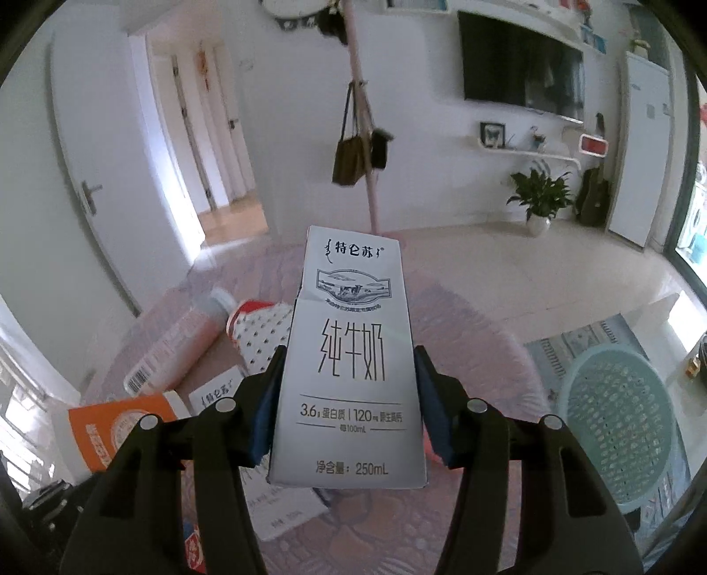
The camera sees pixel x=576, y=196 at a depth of 162.4 cm.
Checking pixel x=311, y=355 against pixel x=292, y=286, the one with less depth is pixel x=311, y=355.
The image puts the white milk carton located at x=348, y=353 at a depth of 10.5 cm.
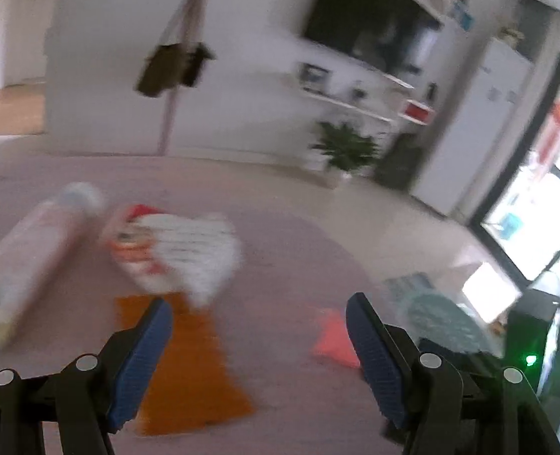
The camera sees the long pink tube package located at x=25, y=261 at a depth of 16.6 cm.
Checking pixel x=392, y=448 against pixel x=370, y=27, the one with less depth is pixel x=392, y=448.
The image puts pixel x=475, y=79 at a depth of 194.6 cm.
